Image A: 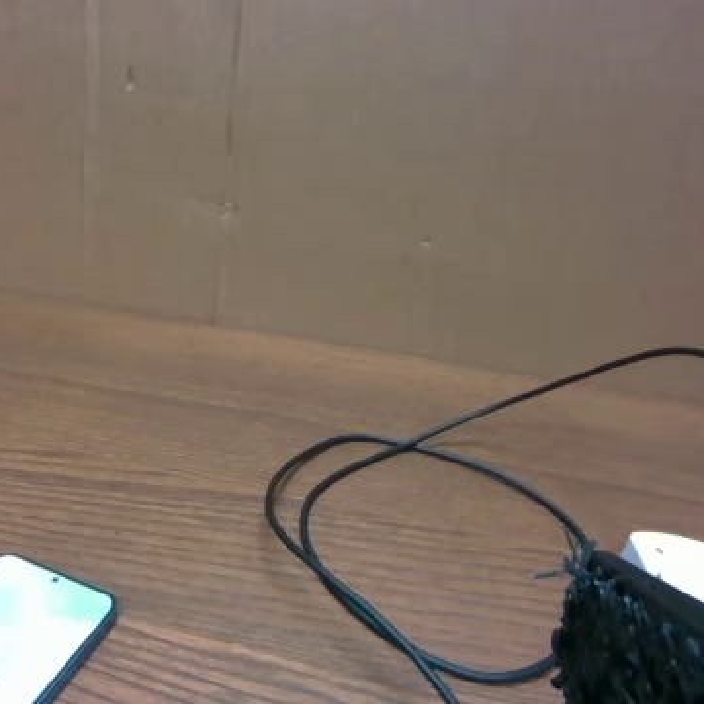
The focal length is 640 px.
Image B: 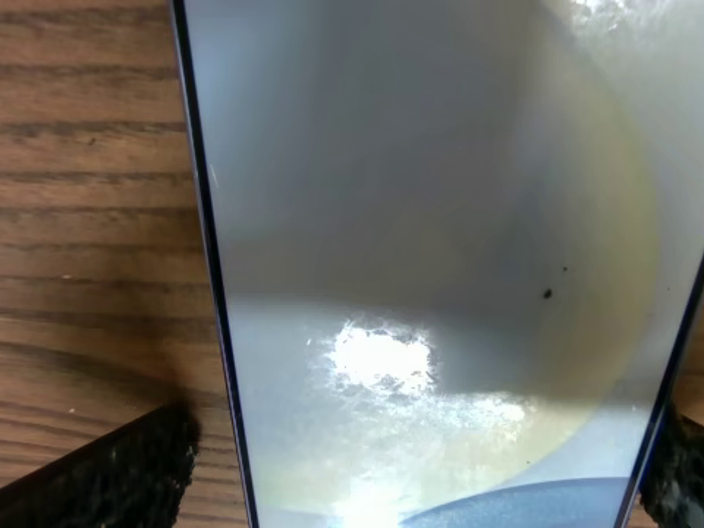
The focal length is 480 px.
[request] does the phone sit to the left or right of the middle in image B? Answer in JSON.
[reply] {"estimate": "right"}
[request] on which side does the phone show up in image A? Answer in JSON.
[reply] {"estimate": "left"}
